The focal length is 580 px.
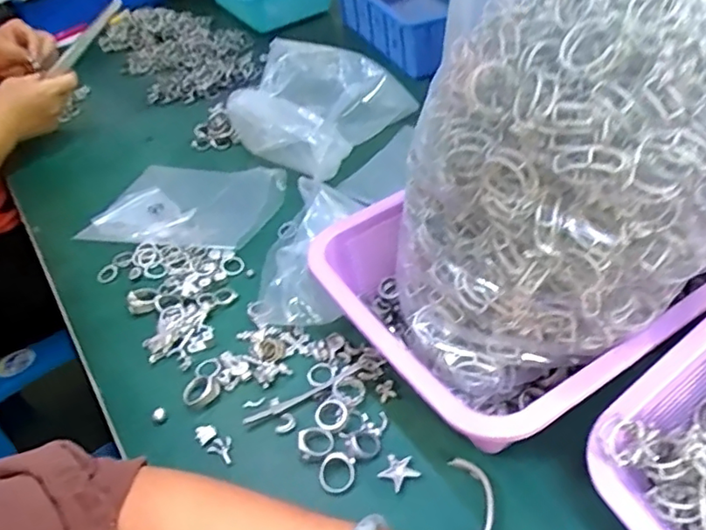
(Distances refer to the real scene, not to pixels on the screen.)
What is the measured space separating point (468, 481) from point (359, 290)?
0.564 feet

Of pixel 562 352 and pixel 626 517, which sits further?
pixel 562 352

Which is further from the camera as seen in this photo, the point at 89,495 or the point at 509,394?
the point at 509,394

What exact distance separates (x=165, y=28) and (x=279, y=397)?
2.497ft

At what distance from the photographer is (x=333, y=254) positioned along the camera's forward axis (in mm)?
460

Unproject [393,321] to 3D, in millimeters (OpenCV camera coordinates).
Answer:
(33, 46, 476)

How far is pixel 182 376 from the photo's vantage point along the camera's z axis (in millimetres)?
465

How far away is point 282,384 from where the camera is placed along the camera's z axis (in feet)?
1.472

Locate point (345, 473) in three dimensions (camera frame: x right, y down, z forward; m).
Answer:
(-0.005, 0.140, 0.390)

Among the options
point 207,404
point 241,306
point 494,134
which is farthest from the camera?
point 241,306

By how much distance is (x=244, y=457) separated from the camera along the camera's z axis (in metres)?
0.412

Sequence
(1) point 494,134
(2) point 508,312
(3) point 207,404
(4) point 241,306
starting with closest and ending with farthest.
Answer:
(1) point 494,134, (2) point 508,312, (3) point 207,404, (4) point 241,306

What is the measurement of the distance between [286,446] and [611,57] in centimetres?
31.3

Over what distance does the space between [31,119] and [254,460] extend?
55.9cm

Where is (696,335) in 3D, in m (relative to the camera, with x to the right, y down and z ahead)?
(0.196, 0.040, 0.332)

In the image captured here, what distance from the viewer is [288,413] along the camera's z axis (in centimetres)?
42.7

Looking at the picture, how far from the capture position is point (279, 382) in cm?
45.0

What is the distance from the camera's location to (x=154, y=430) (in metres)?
0.432

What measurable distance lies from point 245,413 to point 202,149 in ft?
1.324

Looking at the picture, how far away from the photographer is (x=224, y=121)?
2.400 feet

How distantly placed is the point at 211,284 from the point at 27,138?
0.386 m

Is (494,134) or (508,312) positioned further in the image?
(508,312)

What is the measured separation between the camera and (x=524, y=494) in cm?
37.7
